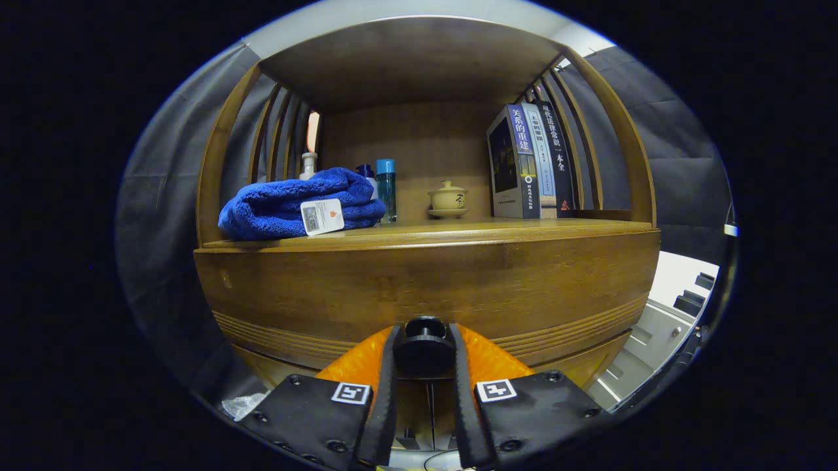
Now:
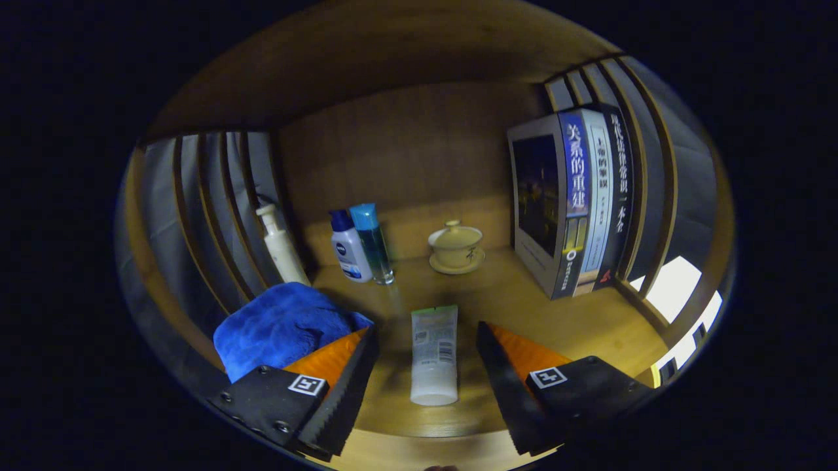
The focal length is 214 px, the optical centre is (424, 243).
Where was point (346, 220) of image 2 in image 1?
[369, 171]
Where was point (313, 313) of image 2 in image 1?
[349, 174]
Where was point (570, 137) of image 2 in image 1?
[514, 115]
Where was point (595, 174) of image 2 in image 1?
[532, 132]
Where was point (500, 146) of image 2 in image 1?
[482, 142]
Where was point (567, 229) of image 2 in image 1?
[520, 162]
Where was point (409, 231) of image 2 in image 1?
[413, 196]
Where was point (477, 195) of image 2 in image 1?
[464, 174]
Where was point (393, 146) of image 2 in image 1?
[409, 137]
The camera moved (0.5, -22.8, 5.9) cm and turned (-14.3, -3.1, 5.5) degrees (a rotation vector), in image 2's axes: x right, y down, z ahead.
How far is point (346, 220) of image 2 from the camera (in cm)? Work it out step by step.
In image 1: (369, 171)
Lens distortion: too large to triangulate
Depth by eye ≈ 32.7 cm
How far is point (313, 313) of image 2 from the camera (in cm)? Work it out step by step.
In image 1: (349, 174)
Lens distortion: too large to triangulate
Depth by eye ≈ 16.8 cm
